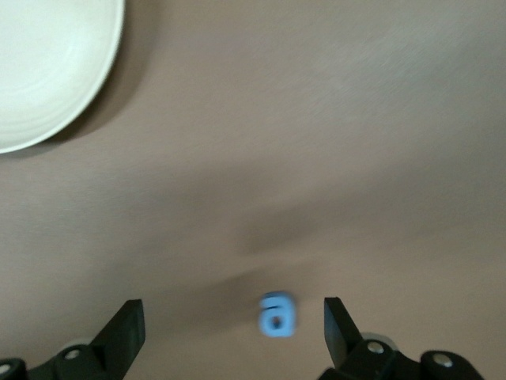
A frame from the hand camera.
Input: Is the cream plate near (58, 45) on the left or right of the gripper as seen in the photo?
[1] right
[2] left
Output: 2
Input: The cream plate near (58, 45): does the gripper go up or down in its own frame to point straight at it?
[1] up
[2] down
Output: 1
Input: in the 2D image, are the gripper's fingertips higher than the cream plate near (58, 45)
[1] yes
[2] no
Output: 2
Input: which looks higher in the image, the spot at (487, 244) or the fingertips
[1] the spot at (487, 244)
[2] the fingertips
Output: 1
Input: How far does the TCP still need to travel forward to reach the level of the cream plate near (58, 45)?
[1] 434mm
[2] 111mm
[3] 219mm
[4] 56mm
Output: 4
